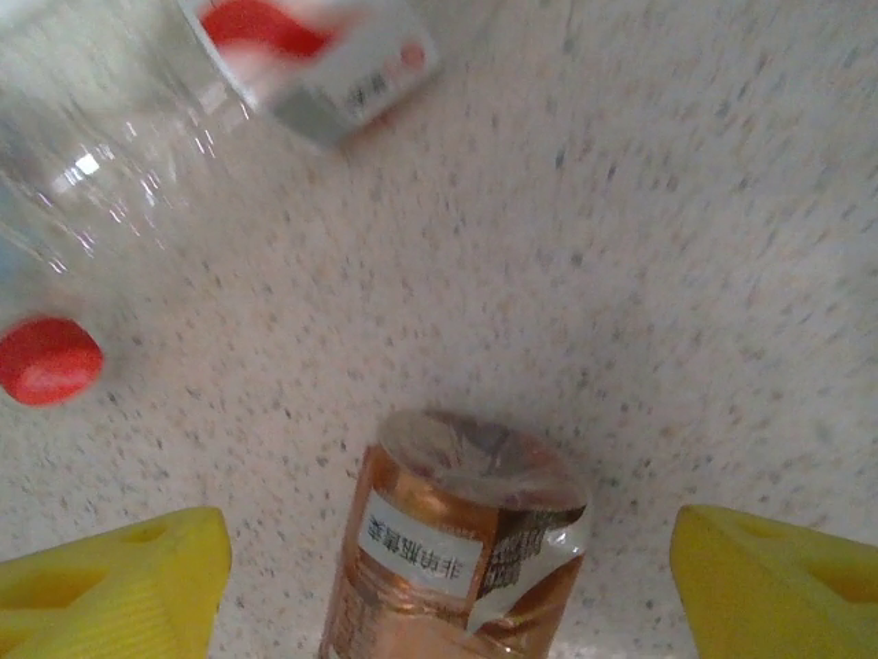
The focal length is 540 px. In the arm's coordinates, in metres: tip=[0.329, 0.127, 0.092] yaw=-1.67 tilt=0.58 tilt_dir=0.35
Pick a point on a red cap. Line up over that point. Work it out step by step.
Red cap: at (50, 357)
Spot straight below the gripper: (473, 507)
Offset right in the image ≈ -0.147 m
Offset up in the image ≈ 0.034 m
Image right, in the arm's axes = (cos(yaw), sin(yaw)) = (cos(-1.67), sin(-1.67)) = (-0.099, -0.995)
Image up, in the arm's axes = (-sin(yaw), cos(yaw)) = (0.995, -0.099)
Move = offset right · image right + offset up · image up = -0.147 · (-0.099, -0.995) + 0.034 · (0.995, -0.099) = (0.048, 0.143) m
Goal = tip + move = (0.329, 0.127) + (0.048, 0.143) = (0.377, 0.270) m
Length of the move = √(0.048² + 0.143²) = 0.151 m
Lined up already (within 0.02 m)? 0.151 ≥ 0.02, so no
